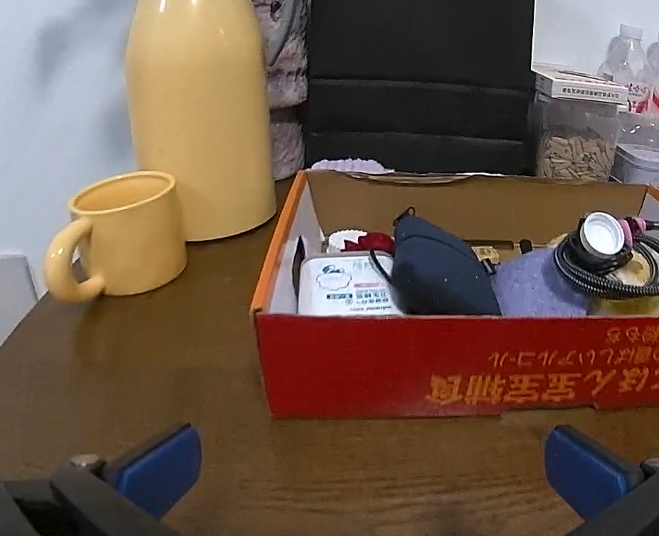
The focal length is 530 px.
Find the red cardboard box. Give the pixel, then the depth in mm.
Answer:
(517, 360), 255 mm

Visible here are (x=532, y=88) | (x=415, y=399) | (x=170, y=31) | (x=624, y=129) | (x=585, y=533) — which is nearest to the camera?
(x=585, y=533)

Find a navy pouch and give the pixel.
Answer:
(442, 271)

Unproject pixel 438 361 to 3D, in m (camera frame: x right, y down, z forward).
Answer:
(0.054, 0.046, 0.258)

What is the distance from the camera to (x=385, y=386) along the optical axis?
0.885ft

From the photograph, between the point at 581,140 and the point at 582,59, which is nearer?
the point at 581,140

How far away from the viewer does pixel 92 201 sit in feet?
1.422

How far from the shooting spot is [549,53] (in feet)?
2.078

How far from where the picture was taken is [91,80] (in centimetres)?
71.0

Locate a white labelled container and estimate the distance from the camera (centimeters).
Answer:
[342,285], 31.4 centimeters

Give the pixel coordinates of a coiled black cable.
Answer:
[616,264]

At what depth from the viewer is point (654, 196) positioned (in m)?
0.417

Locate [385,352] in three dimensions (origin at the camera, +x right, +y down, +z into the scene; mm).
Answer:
(27, 42, 257)

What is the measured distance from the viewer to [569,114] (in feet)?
1.809

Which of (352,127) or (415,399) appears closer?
(415,399)

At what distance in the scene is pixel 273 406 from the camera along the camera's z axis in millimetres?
283

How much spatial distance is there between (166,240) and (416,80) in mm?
336

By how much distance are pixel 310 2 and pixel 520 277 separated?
43.4 cm

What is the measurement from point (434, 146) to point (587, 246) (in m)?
0.319

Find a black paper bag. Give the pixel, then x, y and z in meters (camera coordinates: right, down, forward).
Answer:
(420, 40), at (0.098, -0.258, 0.551)

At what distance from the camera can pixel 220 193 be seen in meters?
0.479

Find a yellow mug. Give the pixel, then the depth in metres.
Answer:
[129,246], 0.397 metres

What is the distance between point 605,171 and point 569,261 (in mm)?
347
